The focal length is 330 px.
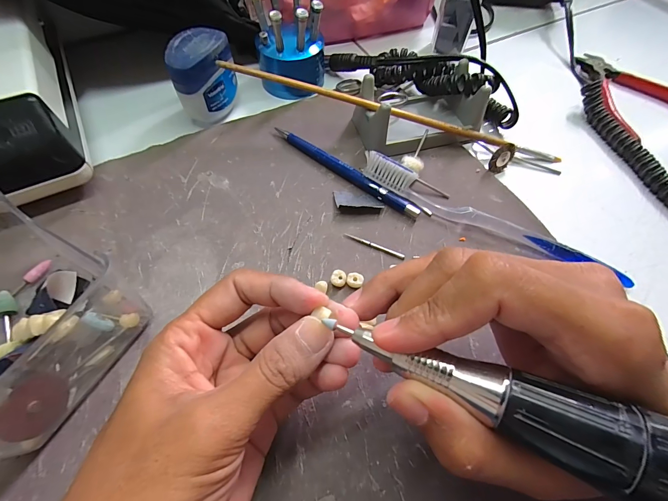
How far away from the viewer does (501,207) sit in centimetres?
24.1

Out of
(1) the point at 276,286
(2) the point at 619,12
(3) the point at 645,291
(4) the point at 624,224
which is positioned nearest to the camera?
(1) the point at 276,286

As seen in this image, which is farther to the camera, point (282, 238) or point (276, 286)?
point (282, 238)

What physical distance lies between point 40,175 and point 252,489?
8.62 inches

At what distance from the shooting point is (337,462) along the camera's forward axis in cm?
16.2

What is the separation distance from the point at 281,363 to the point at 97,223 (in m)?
0.184

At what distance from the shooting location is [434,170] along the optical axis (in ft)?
0.849

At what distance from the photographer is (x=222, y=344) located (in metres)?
0.149

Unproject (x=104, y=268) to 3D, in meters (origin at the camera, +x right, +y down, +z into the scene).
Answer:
(-0.146, 0.011, 0.207)

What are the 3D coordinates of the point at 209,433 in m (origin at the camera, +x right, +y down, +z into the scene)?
(-0.040, 0.058, 0.104)

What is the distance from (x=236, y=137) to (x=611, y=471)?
0.283 m

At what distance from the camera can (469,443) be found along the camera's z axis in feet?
0.329

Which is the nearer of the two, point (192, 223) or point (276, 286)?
point (276, 286)

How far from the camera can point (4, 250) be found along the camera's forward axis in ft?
0.664

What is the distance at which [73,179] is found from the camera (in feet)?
0.713

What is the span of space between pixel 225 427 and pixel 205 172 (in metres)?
0.195

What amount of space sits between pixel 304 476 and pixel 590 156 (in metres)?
0.322

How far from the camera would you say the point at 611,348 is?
0.301 feet

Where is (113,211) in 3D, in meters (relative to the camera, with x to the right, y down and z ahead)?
(-0.155, -0.028, 0.230)

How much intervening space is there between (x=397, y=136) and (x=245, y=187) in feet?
0.439

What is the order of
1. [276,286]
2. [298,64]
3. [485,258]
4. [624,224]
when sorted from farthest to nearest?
[298,64]
[624,224]
[276,286]
[485,258]

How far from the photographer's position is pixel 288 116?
0.284 meters

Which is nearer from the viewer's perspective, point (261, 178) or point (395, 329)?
point (395, 329)
